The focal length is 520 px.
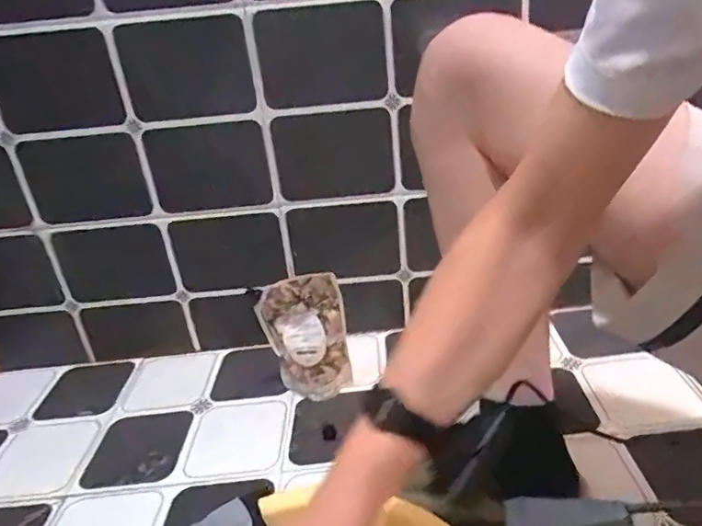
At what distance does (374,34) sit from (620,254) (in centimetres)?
49.9

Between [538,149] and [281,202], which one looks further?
[281,202]

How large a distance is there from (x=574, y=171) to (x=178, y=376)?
78.7 centimetres

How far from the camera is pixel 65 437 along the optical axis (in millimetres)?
830

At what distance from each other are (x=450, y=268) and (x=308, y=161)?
1.759ft

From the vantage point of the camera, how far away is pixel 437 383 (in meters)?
0.343

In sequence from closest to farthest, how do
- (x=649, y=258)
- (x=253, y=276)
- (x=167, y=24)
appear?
(x=649, y=258), (x=167, y=24), (x=253, y=276)

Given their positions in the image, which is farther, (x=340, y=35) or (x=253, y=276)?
(x=253, y=276)

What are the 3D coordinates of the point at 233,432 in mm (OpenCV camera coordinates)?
(-175, 254, 786)

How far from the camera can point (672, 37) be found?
0.804ft

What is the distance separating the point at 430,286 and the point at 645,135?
16.6 cm

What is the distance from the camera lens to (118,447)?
807 mm

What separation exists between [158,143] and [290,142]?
0.201 metres

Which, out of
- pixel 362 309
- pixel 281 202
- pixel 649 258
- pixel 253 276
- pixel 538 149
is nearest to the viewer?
pixel 538 149

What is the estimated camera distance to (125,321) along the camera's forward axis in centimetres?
96.0

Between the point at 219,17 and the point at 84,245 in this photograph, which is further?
the point at 84,245

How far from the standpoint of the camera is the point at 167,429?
82.6 centimetres

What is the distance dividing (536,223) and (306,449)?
1.736ft

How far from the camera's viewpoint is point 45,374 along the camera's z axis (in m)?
0.983

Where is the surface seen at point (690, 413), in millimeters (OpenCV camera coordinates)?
(455, 202, 673)

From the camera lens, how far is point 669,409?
690 millimetres

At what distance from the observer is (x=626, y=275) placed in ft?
1.396

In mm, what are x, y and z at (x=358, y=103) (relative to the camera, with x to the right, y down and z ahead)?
(12, -248, 806)
